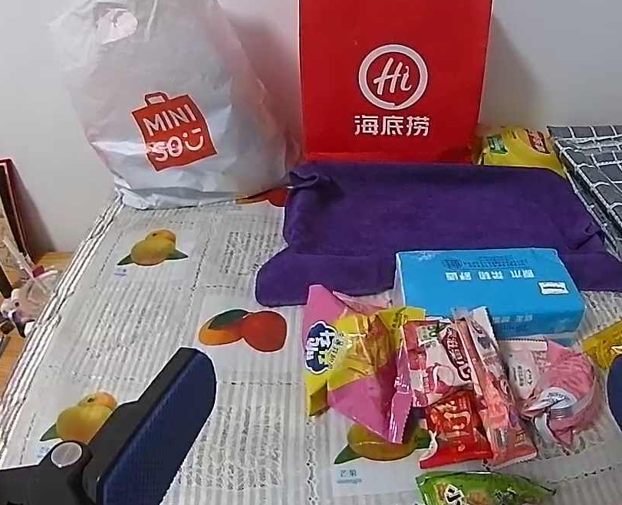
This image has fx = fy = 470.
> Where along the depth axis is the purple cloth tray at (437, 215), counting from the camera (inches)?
I'd estimate 21.9 in.
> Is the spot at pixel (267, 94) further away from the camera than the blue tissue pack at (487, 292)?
Yes
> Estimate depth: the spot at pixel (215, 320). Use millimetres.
About 443 mm.
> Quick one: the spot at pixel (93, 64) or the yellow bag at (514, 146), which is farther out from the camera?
I'd go with the yellow bag at (514, 146).
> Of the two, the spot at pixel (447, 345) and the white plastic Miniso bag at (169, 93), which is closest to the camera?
The spot at pixel (447, 345) is closer to the camera.
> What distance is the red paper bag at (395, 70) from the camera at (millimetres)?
The depth is 530 mm.
